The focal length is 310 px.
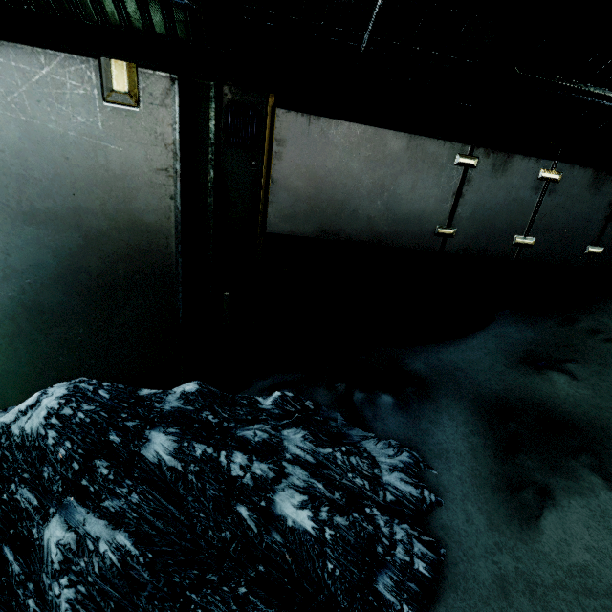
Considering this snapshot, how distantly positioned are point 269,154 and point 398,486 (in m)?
1.62

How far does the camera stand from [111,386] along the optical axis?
1109 millimetres

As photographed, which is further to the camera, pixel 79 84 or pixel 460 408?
pixel 460 408

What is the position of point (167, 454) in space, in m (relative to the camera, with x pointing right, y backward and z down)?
(-0.46, -1.03, 0.50)

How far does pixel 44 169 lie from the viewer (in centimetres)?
138

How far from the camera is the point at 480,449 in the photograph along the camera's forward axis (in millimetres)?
1450

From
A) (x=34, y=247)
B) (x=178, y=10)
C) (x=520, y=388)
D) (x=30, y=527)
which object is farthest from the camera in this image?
(x=520, y=388)

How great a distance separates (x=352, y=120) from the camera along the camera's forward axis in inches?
58.2

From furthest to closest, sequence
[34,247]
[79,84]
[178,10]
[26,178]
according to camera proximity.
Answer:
[34,247]
[26,178]
[79,84]
[178,10]

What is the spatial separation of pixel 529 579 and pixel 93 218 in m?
2.31

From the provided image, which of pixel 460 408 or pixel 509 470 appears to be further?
pixel 460 408

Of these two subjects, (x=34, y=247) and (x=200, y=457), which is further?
(x=34, y=247)

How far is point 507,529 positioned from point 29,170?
2504 mm

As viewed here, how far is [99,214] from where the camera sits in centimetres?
148

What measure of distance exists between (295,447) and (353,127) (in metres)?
1.49

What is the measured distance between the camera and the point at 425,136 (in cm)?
155

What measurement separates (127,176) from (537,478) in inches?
88.3

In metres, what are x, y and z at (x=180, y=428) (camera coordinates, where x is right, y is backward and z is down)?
(-0.46, -1.12, 0.45)

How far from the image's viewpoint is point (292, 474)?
117 cm

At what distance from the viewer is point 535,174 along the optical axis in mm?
1713

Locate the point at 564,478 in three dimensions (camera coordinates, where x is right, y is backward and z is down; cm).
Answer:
(106, -125, 71)

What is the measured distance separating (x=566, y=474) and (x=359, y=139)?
1746mm

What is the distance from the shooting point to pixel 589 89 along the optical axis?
53.0 inches
